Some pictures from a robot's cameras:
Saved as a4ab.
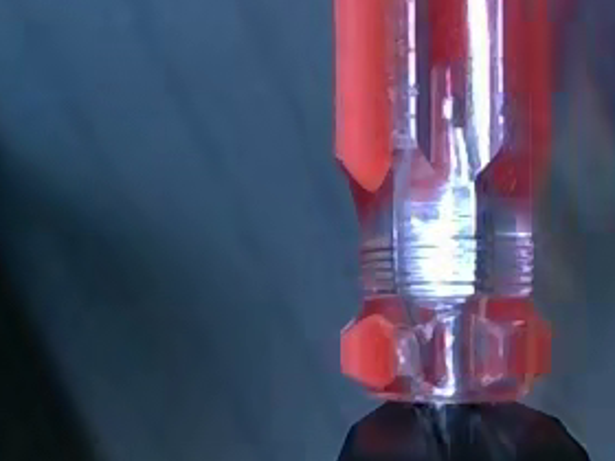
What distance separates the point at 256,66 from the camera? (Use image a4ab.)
Around 8.4 inches.
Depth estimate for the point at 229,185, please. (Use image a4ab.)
The depth is 8.8 inches.
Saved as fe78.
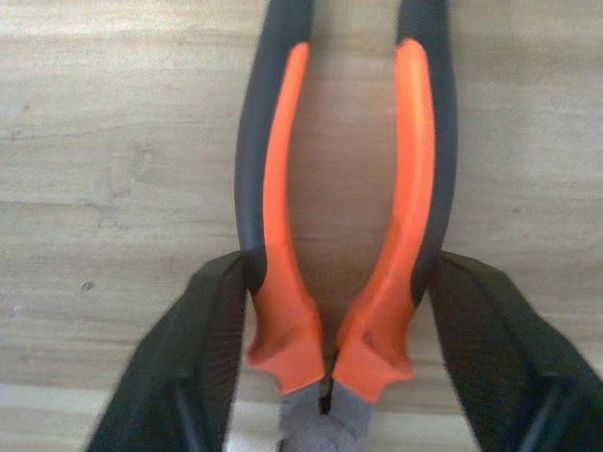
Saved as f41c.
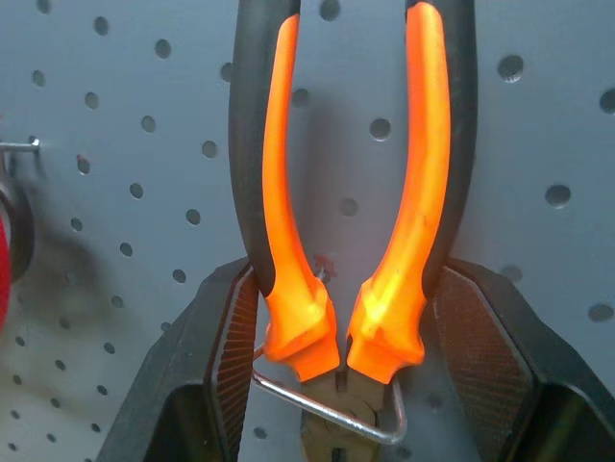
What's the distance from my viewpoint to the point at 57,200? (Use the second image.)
Estimated at 4.2 inches.
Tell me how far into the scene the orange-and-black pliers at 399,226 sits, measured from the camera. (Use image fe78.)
3.3 inches or so.
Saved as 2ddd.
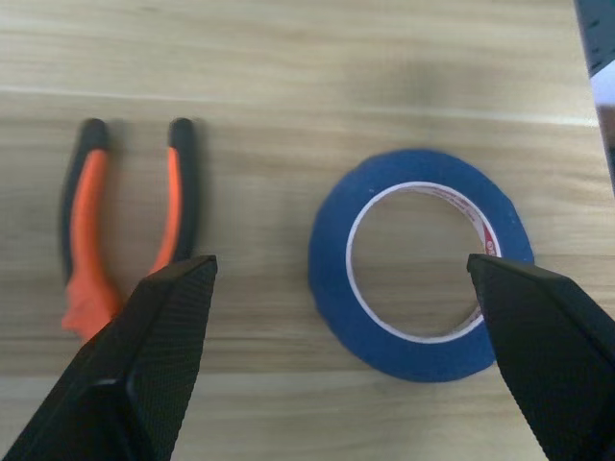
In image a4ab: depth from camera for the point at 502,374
The depth is 3.5 inches.
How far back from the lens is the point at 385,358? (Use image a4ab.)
It's roughly 3.7 inches from the lens.
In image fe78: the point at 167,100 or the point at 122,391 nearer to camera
The point at 122,391 is closer to the camera.
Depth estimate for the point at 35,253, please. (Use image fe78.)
Estimated at 4.4 inches.
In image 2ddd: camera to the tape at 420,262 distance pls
The depth is 6.3 inches.
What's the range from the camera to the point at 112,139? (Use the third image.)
Depth: 4.9 inches.
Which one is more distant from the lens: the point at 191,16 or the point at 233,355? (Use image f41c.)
The point at 191,16, I'd say.
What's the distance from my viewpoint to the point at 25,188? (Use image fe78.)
Approximately 4.2 inches.
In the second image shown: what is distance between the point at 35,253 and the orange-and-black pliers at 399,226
Just about 4.2 inches.
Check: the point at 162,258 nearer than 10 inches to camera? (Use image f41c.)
Yep.
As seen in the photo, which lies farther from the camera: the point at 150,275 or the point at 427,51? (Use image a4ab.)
That would be the point at 150,275.
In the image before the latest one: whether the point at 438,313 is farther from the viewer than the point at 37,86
Nope.
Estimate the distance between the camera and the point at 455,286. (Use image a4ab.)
That's 3.6 inches.
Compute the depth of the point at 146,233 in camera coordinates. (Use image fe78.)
The point at 146,233 sits about 4.2 inches away.
